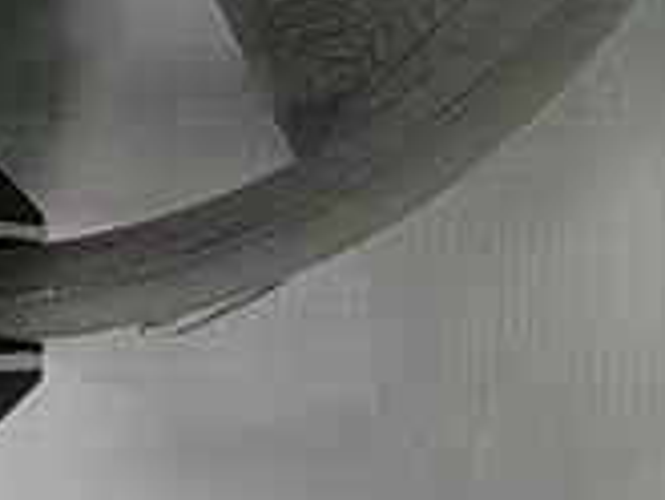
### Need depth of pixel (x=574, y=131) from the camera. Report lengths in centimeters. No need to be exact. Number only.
20

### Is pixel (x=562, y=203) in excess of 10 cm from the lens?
yes

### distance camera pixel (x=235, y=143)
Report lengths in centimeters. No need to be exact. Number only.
20

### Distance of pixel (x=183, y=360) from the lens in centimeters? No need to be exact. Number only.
20

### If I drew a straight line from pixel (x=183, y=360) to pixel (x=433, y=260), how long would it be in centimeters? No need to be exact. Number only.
6

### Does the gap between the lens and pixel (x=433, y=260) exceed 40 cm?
no

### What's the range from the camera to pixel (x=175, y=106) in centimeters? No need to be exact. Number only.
21

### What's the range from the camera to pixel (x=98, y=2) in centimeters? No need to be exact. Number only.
21

